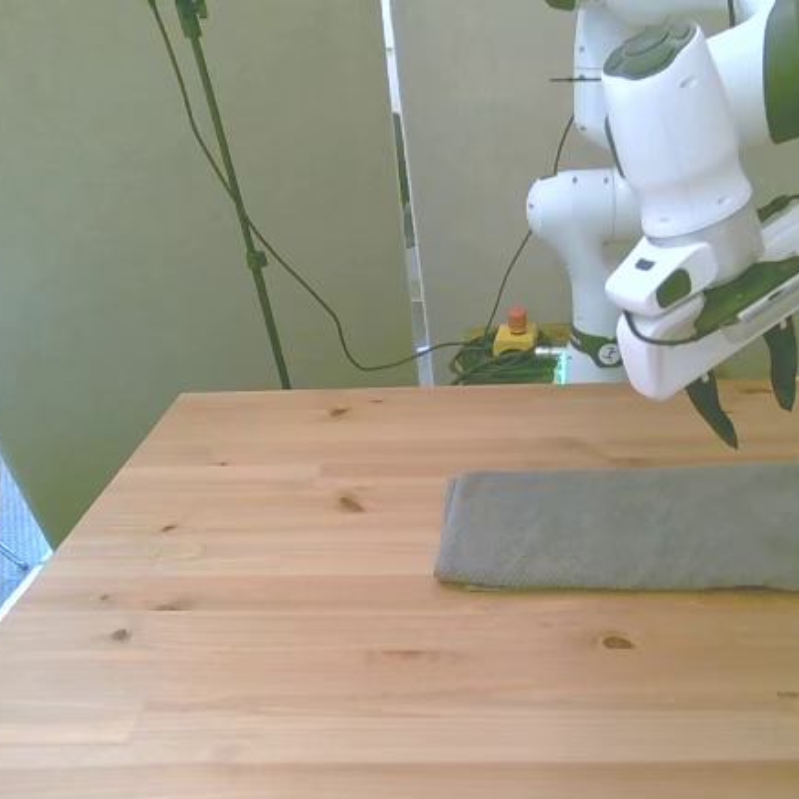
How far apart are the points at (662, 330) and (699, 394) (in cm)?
9.0
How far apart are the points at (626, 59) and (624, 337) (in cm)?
20.2
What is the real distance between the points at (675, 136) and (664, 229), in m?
0.070
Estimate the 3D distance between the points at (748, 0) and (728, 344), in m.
0.285
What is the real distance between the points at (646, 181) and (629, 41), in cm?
9.9
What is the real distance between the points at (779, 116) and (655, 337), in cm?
19.2
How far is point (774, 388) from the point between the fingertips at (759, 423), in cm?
3.6
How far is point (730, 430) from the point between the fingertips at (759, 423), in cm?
4.5
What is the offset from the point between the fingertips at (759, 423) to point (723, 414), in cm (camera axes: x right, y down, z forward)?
-4.6, -0.7, -3.6
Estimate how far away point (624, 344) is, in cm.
59.5
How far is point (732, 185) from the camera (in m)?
0.531
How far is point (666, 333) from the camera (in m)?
0.585
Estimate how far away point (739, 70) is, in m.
0.547
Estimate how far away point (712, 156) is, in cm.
51.0
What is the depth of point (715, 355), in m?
0.609
